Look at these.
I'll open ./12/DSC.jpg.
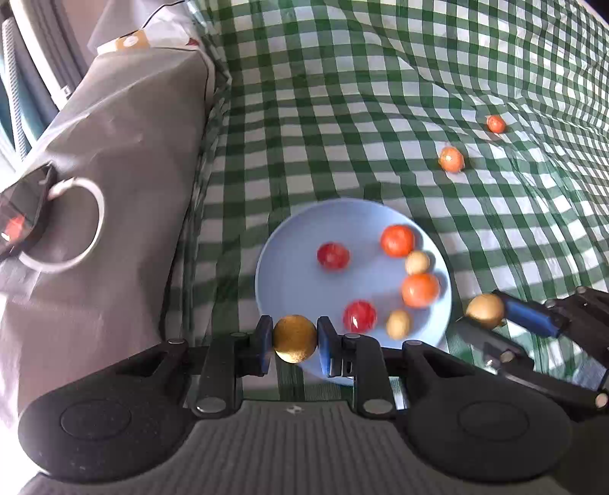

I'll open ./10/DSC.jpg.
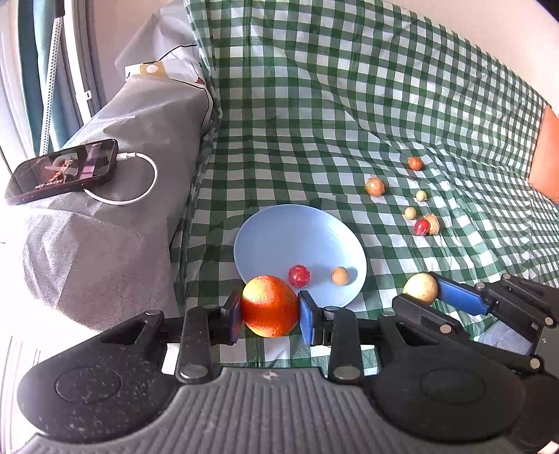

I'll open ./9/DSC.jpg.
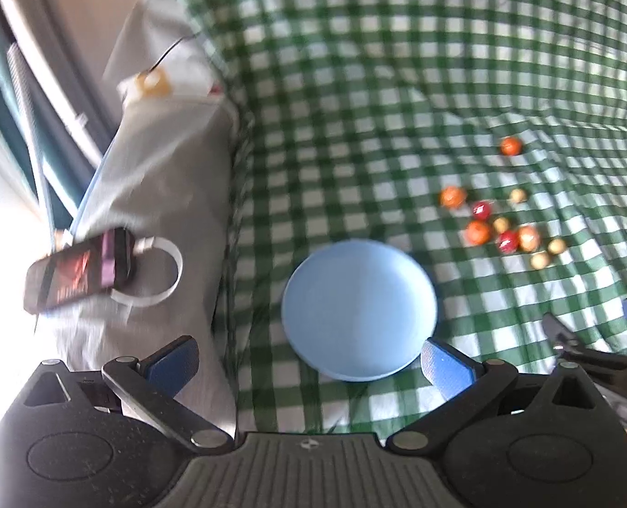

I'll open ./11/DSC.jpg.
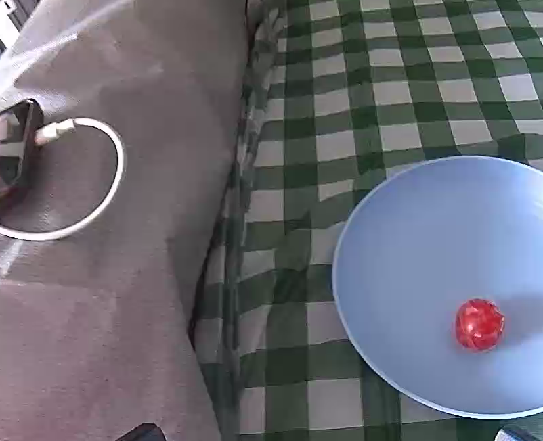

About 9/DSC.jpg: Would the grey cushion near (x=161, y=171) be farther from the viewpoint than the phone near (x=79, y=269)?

Yes

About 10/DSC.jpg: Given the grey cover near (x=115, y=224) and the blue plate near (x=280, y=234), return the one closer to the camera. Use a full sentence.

Between the grey cover near (x=115, y=224) and the blue plate near (x=280, y=234), the one closer to the camera is the grey cover.

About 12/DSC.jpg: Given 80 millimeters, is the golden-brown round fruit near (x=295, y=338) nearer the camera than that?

No

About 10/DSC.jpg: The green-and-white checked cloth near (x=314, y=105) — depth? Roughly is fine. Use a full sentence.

From where the picture was taken, the green-and-white checked cloth near (x=314, y=105) is about 610 millimeters away.

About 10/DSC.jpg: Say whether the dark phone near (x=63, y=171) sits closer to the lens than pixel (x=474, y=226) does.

Yes

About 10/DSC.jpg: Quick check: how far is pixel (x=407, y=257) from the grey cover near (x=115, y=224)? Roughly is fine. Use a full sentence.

From pixel (x=407, y=257) to the grey cover near (x=115, y=224) it is 445 millimeters.

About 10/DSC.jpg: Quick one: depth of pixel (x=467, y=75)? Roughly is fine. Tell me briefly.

In camera coordinates, pixel (x=467, y=75) has a depth of 556 millimeters.

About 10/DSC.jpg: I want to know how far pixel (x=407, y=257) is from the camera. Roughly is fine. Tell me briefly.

Looking through the camera, pixel (x=407, y=257) is about 419 millimeters away.

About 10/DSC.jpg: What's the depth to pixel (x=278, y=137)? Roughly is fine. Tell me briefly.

Pixel (x=278, y=137) lies at roughly 616 millimeters from the camera.

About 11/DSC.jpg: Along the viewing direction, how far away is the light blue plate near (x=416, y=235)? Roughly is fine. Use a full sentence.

The light blue plate near (x=416, y=235) appears at a camera distance of 341 millimeters.

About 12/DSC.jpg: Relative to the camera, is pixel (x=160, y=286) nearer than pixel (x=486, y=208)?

Yes

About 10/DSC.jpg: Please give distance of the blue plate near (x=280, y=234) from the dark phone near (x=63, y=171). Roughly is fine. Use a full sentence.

The estimated distance from the dark phone near (x=63, y=171) to the blue plate near (x=280, y=234) is 321 millimeters.

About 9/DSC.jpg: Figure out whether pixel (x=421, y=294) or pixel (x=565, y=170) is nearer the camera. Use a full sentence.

Comparing pixel (x=565, y=170) and pixel (x=421, y=294), the smaller distance from the camera belongs to pixel (x=421, y=294).

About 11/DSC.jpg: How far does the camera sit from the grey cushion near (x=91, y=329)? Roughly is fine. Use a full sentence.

The range from the camera to the grey cushion near (x=91, y=329) is 223 millimeters.

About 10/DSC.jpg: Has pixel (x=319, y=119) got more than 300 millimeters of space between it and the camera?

Yes

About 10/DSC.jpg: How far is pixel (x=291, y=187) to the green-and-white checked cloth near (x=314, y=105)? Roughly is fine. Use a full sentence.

The 3D distance between pixel (x=291, y=187) and the green-and-white checked cloth near (x=314, y=105) comes to 272 millimeters.

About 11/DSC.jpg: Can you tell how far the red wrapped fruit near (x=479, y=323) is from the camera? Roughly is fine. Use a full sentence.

The image puts the red wrapped fruit near (x=479, y=323) at a depth of 273 millimeters.

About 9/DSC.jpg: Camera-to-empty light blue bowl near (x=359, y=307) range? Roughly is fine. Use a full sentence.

The empty light blue bowl near (x=359, y=307) has a depth from the camera of 445 millimeters.

